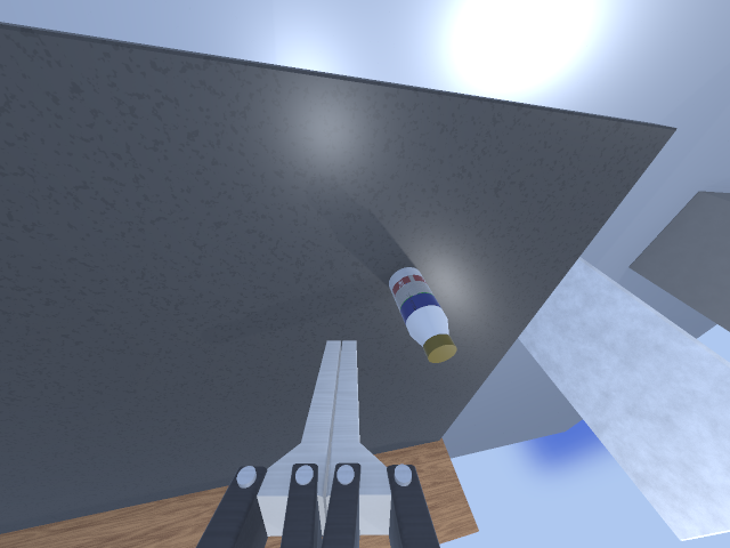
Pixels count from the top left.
Question: How much further from the lens than the spot at pixel 275,137 is the bottle seen at 422,314?
Answer: Roughly 6.3 cm.

Question: Seen from the camera, which is farther off, the spot at pixel 559,316 or the spot at pixel 415,496?
Answer: The spot at pixel 559,316.

Question: Which is nearer to the camera, would you say: the spot at pixel 575,45 or the spot at pixel 78,111?
Answer: That would be the spot at pixel 78,111.

